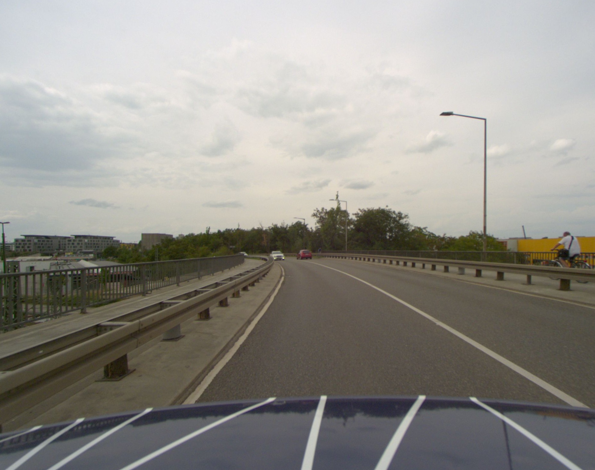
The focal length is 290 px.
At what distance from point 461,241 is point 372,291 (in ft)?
153

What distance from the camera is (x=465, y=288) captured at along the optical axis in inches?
340

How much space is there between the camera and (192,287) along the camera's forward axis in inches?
462

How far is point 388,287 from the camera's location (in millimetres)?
9788

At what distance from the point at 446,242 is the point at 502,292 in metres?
42.6

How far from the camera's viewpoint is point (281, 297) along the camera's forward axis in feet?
32.1

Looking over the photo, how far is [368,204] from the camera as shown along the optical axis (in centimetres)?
5599

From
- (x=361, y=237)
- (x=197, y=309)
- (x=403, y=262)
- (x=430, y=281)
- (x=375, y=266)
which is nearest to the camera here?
(x=197, y=309)

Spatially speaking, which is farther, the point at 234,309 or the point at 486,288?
the point at 486,288

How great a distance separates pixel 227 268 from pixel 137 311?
40.5 ft

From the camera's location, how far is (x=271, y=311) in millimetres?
7733

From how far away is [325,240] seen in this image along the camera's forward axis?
54690 mm

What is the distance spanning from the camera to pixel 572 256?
338 inches

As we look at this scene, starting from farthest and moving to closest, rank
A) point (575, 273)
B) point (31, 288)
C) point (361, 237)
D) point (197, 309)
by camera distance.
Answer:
point (361, 237), point (575, 273), point (31, 288), point (197, 309)

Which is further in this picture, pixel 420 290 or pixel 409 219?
pixel 409 219

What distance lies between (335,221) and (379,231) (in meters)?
10.0

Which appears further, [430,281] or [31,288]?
[430,281]

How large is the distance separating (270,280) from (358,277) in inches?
179

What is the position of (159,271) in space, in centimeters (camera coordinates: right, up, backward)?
(-443, -121, -993)

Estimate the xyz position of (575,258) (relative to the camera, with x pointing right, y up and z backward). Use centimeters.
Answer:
(911, -75, -866)

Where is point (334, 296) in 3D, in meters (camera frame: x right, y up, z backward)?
(1.27, -2.06, -9.56)

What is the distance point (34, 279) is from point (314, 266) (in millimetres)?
20847

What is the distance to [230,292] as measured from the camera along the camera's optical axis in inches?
274
